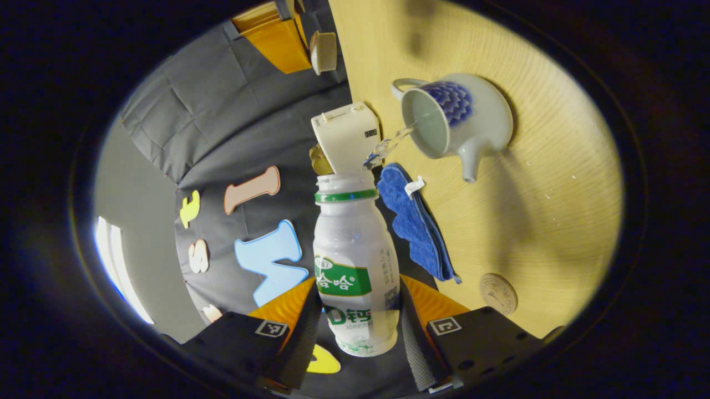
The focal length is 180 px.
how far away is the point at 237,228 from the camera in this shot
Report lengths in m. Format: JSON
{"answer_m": 0.643}
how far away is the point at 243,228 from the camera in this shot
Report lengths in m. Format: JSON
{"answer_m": 0.640}
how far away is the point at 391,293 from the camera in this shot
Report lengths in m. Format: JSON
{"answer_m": 0.100}
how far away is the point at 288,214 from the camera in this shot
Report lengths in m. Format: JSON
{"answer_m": 0.626}
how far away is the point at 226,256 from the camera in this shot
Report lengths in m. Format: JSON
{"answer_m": 0.616}
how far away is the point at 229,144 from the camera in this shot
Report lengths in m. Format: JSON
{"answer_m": 0.748}
